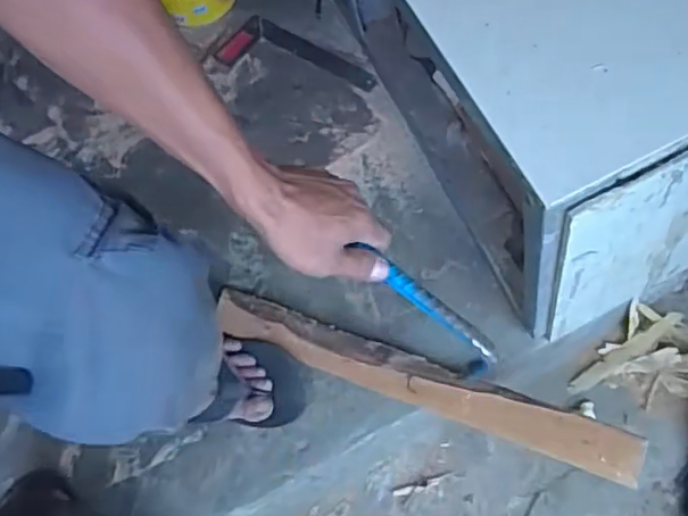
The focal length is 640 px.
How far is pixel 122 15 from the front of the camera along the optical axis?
0.373 m

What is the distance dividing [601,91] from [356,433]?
1.809 feet

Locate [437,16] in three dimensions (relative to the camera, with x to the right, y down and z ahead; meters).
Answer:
(0.094, -0.246, 0.620)

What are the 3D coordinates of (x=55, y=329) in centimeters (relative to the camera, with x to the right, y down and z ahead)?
(-21.1, 4.9, 53.7)

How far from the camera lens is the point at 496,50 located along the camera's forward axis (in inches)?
23.24

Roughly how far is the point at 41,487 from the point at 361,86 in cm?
70.8

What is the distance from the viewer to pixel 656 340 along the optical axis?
0.923 meters

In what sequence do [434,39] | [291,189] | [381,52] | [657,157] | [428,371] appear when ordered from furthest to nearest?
[381,52] → [428,371] → [434,39] → [657,157] → [291,189]

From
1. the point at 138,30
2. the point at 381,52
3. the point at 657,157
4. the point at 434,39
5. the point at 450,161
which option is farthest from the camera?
the point at 381,52

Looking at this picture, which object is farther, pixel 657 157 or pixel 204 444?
pixel 204 444

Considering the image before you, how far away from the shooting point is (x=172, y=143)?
1.430ft

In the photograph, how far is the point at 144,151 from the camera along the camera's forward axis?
1157 mm

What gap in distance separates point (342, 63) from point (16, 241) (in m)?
0.743

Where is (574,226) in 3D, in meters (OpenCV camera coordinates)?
(0.206, -0.028, 0.549)

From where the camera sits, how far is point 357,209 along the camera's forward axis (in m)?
0.500

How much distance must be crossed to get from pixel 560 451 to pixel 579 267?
261 mm

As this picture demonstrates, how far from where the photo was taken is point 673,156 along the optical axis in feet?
1.737

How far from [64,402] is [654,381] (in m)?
0.765

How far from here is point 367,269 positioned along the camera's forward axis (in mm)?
521

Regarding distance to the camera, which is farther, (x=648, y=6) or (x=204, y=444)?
(x=204, y=444)

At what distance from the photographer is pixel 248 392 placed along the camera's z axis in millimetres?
915

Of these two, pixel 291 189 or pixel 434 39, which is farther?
pixel 434 39

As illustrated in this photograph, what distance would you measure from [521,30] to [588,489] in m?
0.646
